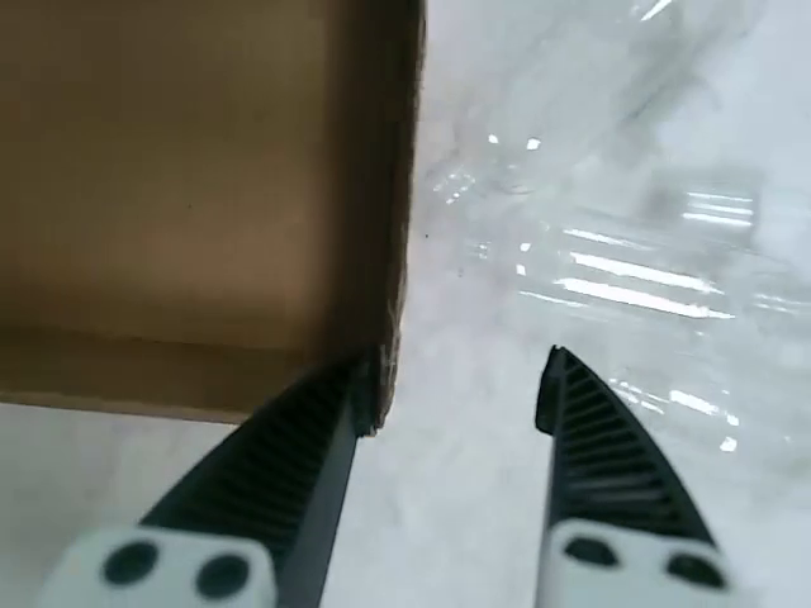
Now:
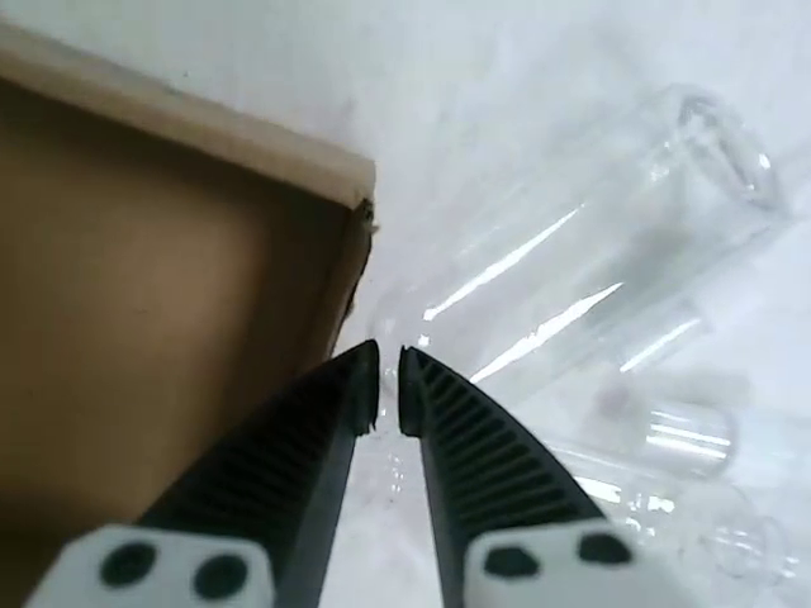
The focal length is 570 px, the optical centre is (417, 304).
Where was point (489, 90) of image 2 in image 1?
out of view
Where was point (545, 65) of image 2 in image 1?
out of view
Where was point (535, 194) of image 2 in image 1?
[569, 29]
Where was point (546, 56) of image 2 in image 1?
out of view
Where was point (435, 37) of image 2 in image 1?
out of view
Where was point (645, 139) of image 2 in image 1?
out of view
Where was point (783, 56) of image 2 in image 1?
out of view
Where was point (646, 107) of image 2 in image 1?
out of view
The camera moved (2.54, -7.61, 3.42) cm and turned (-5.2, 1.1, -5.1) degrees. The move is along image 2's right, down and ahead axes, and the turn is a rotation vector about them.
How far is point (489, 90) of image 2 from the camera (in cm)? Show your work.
Same point in image 1: out of view, so can't triangulate
Depth: about 14.4 cm
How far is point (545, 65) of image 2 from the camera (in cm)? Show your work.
Same point in image 1: out of view, so can't triangulate
Depth: about 14.2 cm
